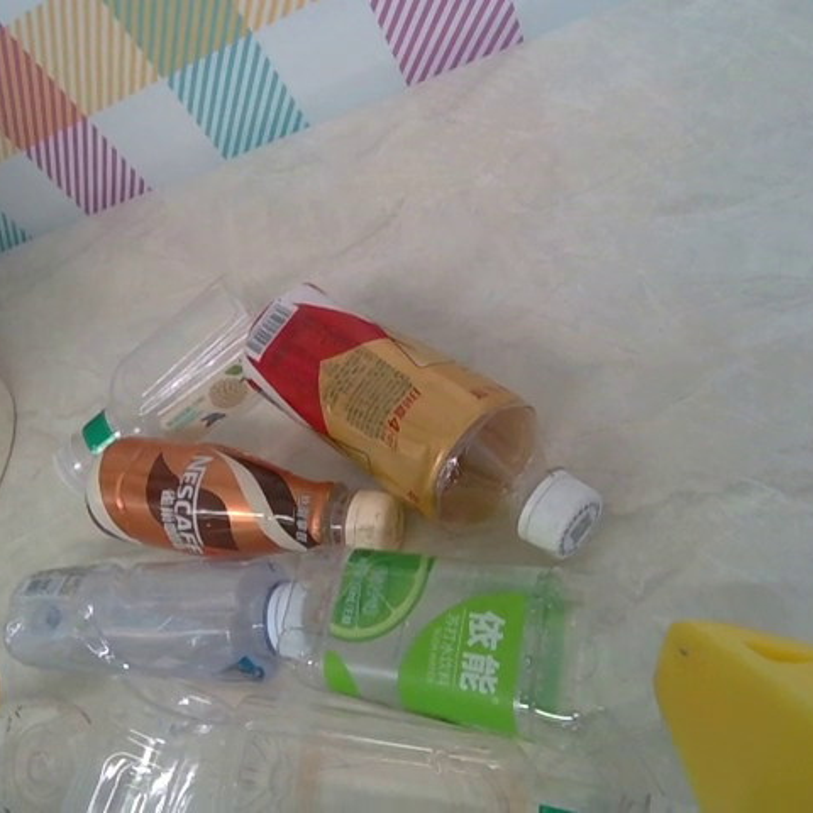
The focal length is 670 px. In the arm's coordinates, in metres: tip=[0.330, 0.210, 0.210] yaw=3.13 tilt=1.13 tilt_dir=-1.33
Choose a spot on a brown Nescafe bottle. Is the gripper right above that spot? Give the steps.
Brown Nescafe bottle: pixel (193, 498)
Where the gripper would land: (588, 785)
Offset right in the image ≈ -0.144 m
Offset up in the image ≈ 0.124 m
Image right, in the arm's axes = (cos(yaw), sin(yaw)) = (cos(3.13), sin(3.13)) = (-1.000, 0.012)
Image up, in the arm's axes = (-sin(yaw), cos(yaw)) = (-0.012, -1.000)
Move = offset right · image right + offset up · image up = -0.144 · (-1.000, 0.012) + 0.124 · (-0.012, -1.000) = (0.143, -0.126) m
New position = tip + move = (0.330, 0.210) + (0.143, -0.126) = (0.473, 0.084) m
Distance to move = √(0.143² + (-0.126)²) = 0.191 m
Lined up (within 0.02 m)? 0.191 ≥ 0.02, so no
